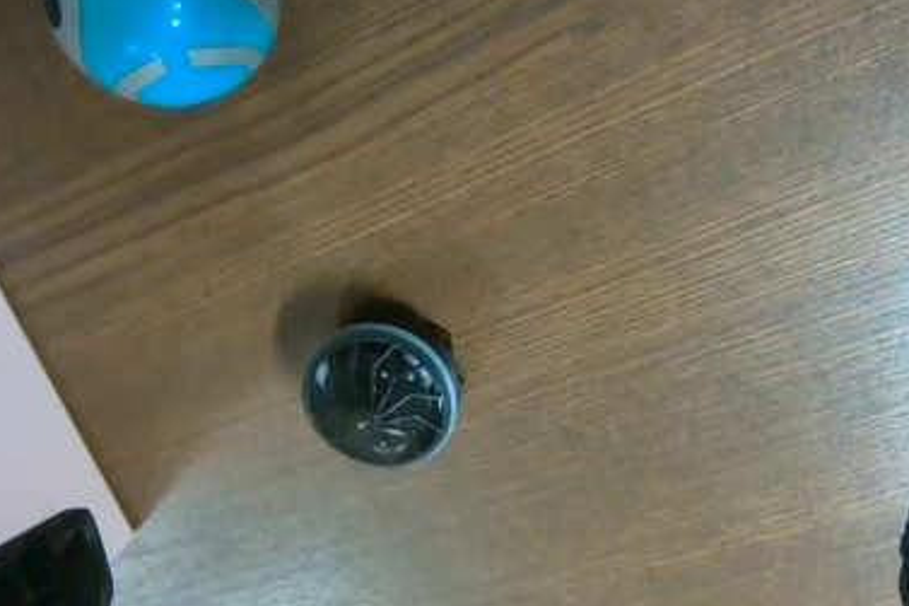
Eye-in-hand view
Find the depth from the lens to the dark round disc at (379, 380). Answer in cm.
Estimated at 25.1 centimeters.
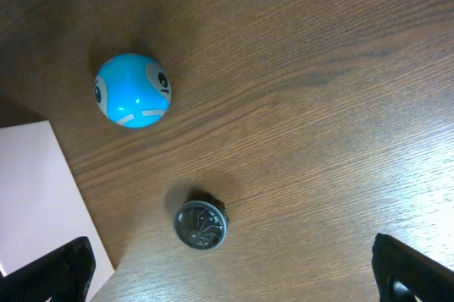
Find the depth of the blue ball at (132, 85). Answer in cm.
Estimated at 20.5 centimeters.
